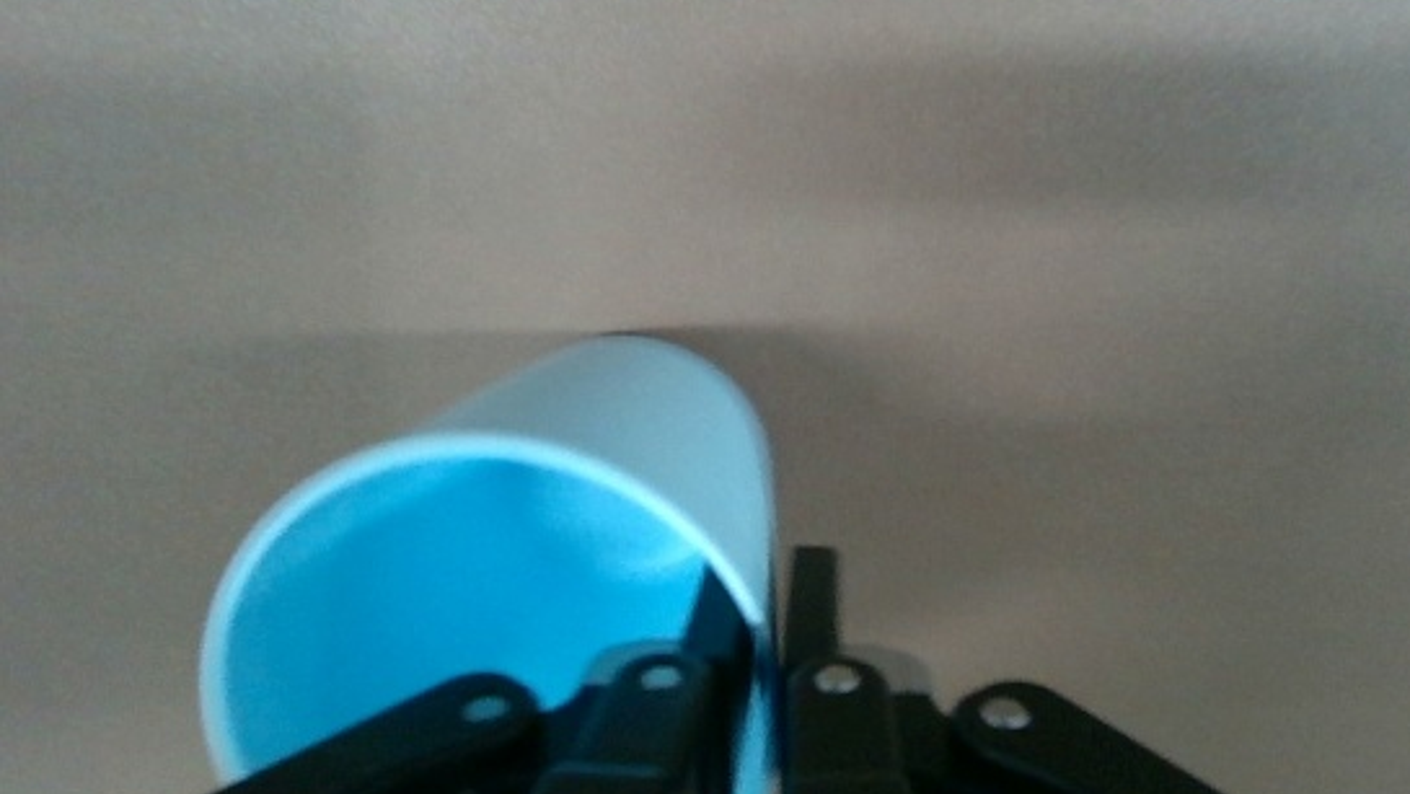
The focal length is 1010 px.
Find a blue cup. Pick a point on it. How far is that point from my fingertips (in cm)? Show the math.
Where the fingertips would meet: at (773, 641), depth ≈ 16.4 cm
Blue cup: at (544, 528), depth ≈ 20.6 cm
Forward = object depth - fingertip depth = 20.6 - 16.4 = 4.2 cm
Right of the fingertips ≈ -5.0 cm
Down from the fingertips ≈ -0.7 cm
Straight-line distance = √(forward² + right² + down²) = √(4.2² + (-5.0)² + (-0.7)²) = 6.6 cm
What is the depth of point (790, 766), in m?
0.097
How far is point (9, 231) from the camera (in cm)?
19.4
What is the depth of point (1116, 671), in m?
0.232
